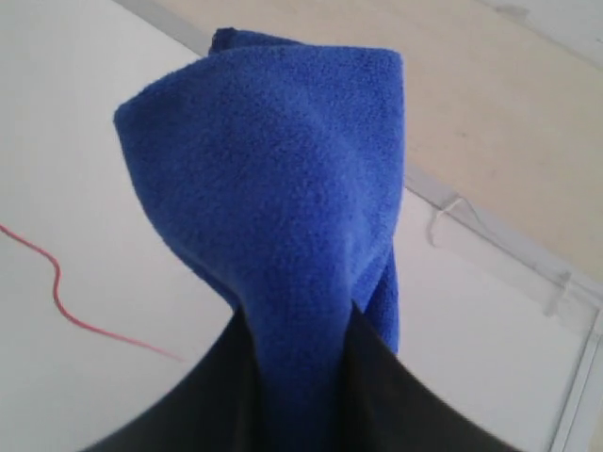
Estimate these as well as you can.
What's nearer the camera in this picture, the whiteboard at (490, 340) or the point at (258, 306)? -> the point at (258, 306)
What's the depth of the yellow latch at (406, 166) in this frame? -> I don't see a yellow latch.
